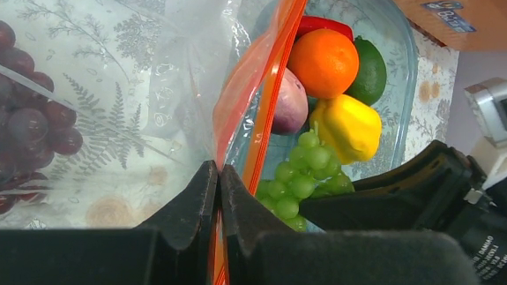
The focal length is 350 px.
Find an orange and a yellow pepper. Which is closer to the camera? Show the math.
Orange: pixel (323, 62), depth ≈ 34.5 cm
Yellow pepper: pixel (348, 125), depth ≈ 38.6 cm
Depths: 34.5 < 38.6
Answer: orange
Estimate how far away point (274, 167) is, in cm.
41.0
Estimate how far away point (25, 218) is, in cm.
27.0
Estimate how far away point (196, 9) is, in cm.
33.9
